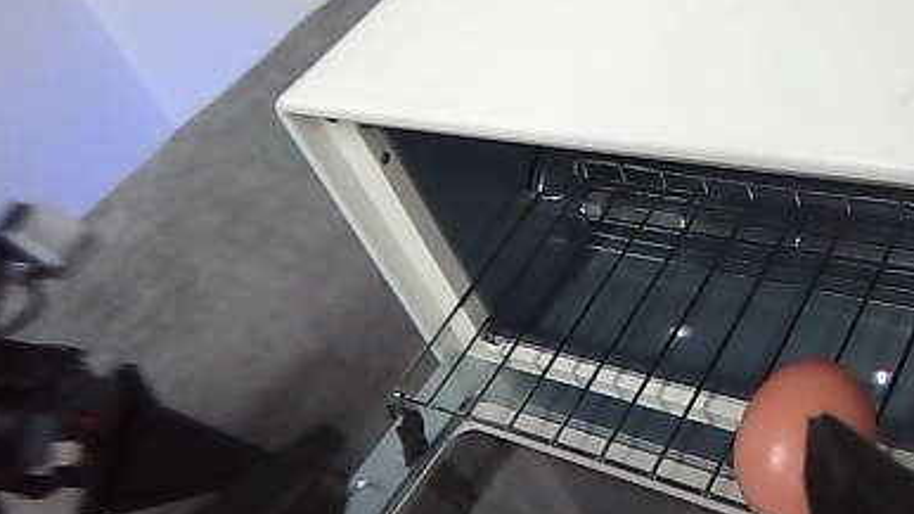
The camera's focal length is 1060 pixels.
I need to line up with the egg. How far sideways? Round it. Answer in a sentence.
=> The side-to-side move that centers the gripper on the egg is 8 cm right.
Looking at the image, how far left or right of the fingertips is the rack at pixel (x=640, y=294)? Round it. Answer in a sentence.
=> With respect to the gripper tips, the lateral displacement of the rack is 3 cm right.
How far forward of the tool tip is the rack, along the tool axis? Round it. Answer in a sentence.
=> The approach-axis offset between the TCP and the rack is 38 cm.
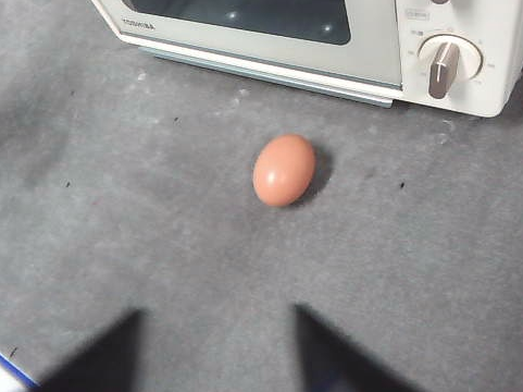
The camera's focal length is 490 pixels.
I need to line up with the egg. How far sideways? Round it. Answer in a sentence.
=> The side-to-side move that centers the gripper on the egg is 5 cm right.
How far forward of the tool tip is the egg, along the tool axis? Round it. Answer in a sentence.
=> The approach-axis offset between the TCP and the egg is 23 cm.
